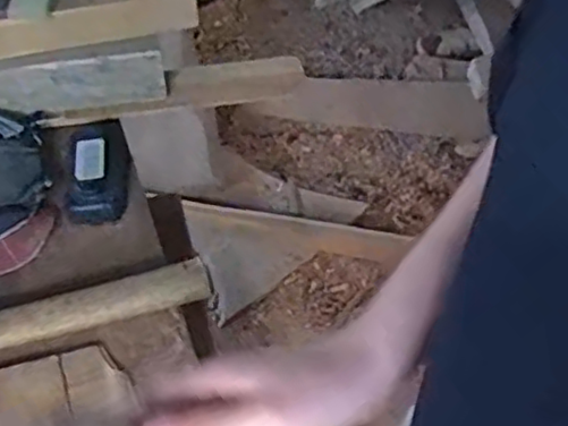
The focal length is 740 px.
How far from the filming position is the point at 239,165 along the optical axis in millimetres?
1714

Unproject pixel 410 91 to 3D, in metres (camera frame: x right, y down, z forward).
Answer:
(0.295, -0.282, 1.793)

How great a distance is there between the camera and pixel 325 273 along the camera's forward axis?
151.1cm

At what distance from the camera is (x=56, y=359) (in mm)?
541

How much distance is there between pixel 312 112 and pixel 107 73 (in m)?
1.117

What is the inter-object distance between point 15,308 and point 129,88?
0.262 m

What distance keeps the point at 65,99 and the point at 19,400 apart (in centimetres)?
30.5

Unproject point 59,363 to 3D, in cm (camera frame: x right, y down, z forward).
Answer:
(-16.6, 11.1, 53.6)

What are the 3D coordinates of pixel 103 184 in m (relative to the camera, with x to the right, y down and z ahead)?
(-0.155, -0.025, 0.636)

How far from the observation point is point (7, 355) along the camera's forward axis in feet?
1.784

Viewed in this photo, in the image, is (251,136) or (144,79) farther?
(251,136)

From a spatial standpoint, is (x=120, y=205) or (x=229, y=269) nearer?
(x=120, y=205)

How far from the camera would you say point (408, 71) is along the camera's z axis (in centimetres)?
183.0

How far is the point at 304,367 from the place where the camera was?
1.134ft

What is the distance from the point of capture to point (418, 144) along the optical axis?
1701 mm

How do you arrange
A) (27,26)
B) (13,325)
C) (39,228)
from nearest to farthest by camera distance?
(13,325), (39,228), (27,26)

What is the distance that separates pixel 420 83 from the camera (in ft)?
5.896

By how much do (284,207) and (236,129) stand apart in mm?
244

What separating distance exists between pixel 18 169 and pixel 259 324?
84.3 centimetres

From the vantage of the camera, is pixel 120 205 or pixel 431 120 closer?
pixel 120 205

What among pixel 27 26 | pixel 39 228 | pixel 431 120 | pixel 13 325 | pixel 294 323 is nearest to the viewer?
pixel 13 325

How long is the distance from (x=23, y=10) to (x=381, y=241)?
3.253 feet

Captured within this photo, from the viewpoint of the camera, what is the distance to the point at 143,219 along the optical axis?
0.637 meters
